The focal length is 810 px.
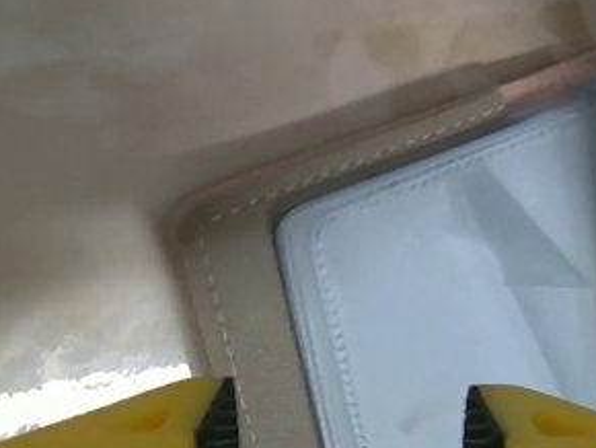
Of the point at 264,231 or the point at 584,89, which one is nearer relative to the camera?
the point at 264,231

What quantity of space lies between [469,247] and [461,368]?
0.021 meters

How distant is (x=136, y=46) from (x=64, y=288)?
0.034 m

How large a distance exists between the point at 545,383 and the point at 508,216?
0.035 meters

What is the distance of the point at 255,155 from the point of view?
120 mm

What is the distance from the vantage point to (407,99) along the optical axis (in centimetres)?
12.9

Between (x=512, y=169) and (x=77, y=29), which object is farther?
(x=512, y=169)

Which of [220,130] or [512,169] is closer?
[220,130]

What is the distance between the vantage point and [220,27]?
0.112 metres

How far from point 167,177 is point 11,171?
0.021 m

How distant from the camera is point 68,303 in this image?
115 millimetres

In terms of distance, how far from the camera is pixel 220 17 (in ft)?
0.365

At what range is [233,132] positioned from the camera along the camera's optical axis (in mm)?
117

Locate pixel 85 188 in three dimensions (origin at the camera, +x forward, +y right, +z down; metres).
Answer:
(0.110, -0.028, -0.005)

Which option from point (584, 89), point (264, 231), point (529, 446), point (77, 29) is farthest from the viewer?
point (584, 89)

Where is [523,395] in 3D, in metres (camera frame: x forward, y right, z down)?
(0.086, 0.024, 0.018)

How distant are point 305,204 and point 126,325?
0.032 metres

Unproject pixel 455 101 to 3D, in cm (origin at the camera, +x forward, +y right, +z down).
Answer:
(13.3, 2.6, -2.0)

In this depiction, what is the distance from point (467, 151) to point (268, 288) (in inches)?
1.63

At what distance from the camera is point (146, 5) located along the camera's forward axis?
106 millimetres

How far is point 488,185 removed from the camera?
0.462 feet

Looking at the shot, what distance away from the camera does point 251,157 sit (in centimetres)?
12.0

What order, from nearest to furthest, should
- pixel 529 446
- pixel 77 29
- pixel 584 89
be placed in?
pixel 529 446
pixel 77 29
pixel 584 89
